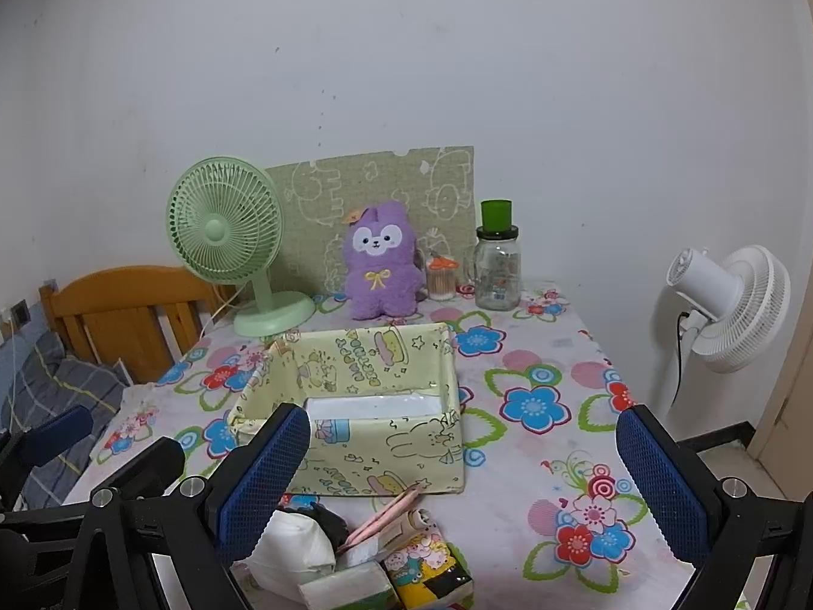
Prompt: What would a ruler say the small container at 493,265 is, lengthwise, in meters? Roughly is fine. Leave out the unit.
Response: 0.19

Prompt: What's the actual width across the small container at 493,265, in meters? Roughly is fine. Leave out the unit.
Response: 0.09

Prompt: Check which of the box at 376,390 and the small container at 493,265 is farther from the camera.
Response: small container

